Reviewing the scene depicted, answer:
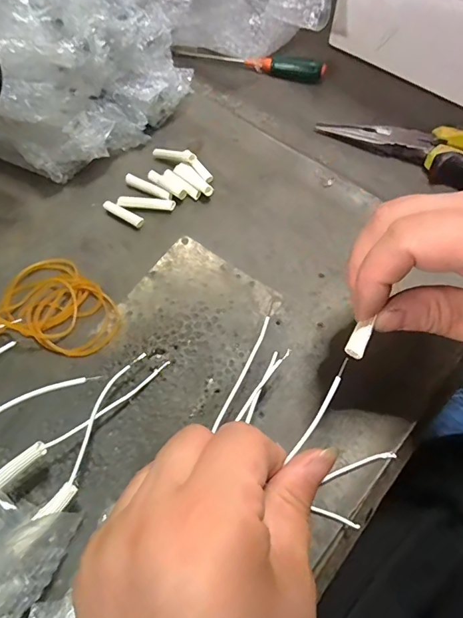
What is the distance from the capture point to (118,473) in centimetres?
23.3

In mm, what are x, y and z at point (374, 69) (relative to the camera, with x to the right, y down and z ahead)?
(136, -228, 399)

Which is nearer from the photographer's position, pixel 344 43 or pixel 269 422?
pixel 269 422

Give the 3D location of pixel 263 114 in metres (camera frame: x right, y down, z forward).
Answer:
(0.028, -0.173, 0.371)

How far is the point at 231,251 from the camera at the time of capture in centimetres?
30.1

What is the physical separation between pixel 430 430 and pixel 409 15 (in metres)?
0.360

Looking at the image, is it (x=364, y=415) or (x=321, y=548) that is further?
(x=364, y=415)

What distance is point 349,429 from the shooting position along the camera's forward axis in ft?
0.801

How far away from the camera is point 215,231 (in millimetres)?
309

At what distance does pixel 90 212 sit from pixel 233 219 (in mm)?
110

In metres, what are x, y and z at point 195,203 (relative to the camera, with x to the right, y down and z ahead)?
(-0.028, -0.081, 0.320)

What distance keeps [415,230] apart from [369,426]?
0.417 feet

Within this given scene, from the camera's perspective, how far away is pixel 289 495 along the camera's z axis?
0.554ft

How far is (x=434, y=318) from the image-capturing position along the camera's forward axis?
0.614 ft

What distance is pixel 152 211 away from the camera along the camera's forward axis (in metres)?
0.314

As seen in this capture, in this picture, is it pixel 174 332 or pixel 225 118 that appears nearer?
pixel 174 332

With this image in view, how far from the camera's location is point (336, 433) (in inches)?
9.58

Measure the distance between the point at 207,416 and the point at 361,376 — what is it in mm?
96

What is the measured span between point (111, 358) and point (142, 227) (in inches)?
4.18

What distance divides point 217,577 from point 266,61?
0.409 meters

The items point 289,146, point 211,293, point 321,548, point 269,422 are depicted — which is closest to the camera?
point 321,548

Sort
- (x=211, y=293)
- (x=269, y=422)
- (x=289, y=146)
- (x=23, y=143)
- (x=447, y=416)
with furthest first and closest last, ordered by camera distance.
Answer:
(x=447, y=416), (x=289, y=146), (x=23, y=143), (x=211, y=293), (x=269, y=422)

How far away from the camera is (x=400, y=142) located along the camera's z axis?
336 mm
